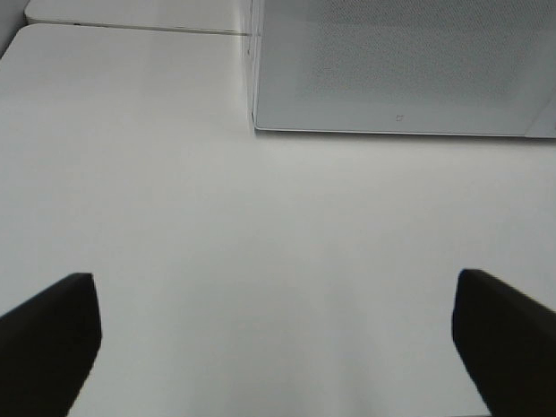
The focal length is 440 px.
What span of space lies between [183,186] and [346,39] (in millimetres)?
226

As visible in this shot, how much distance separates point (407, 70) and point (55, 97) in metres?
0.42

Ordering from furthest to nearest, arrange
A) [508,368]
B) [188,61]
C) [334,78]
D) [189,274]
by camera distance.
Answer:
[188,61]
[334,78]
[189,274]
[508,368]

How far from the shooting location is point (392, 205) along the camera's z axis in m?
0.48

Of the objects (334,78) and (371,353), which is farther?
(334,78)

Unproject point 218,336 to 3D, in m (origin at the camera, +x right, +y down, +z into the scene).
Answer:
(-0.049, 0.106, 0.375)

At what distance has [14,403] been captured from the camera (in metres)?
0.09

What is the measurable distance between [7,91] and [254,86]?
1.033 feet

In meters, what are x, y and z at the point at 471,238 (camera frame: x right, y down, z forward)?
(0.199, 0.031, 0.458)

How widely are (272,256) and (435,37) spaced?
269 millimetres

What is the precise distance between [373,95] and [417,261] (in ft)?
0.61

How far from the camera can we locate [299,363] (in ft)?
1.20

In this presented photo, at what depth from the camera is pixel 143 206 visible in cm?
45.4

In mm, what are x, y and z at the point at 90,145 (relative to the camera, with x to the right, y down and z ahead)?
(-212, -71, 501)

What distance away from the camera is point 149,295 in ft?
1.29

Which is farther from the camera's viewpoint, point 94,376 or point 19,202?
point 19,202

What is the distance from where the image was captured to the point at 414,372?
1.212 ft

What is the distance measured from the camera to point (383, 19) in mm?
416

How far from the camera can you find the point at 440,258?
0.44 m

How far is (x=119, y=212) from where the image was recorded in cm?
44.7

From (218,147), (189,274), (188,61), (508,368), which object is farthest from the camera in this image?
(188,61)

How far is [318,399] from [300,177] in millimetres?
232
